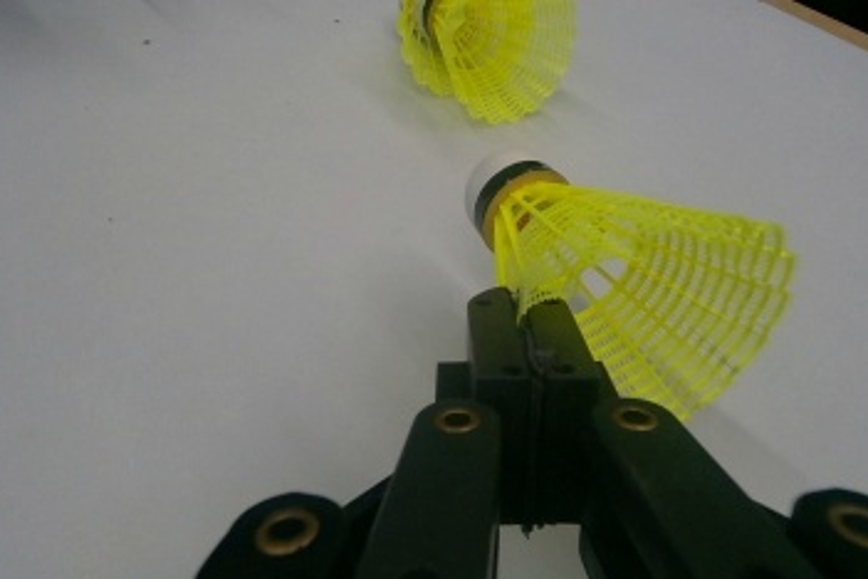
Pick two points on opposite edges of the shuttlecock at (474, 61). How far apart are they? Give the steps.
Real size ≈ 7.7 cm
Endpoints: (406, 61), (570, 61)
Size in pixels = 570 - 406 = 164 px
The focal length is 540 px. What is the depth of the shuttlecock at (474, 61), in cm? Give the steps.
Depth = focal length × real size / size in pixels = 540 × 7.7 / 164 = 25.4 cm
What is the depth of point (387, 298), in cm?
17.7
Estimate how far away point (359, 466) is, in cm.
14.1
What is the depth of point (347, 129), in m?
0.230
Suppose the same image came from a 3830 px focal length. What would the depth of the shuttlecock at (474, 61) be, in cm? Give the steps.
Depth = focal length × real size / size in pixels = 3830 × 7.7 / 164 = 179.8 cm
